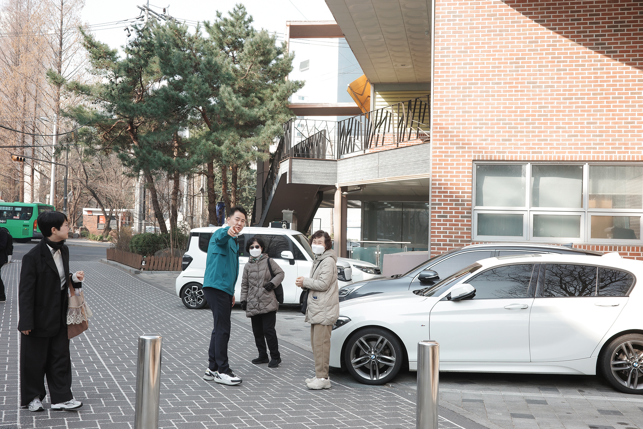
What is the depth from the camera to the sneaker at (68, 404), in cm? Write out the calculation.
Edges: (50, 406), (82, 403)
True size parallel to the image plane ≈ 27.8 cm
Size in pixels = √((82 - 50)² + (406 - 403)²) = 32 px
Focal length ≈ 710 px
Distance = focal length × true size / size in pixels = 710 × 27.8 / 32 = 616.8 cm
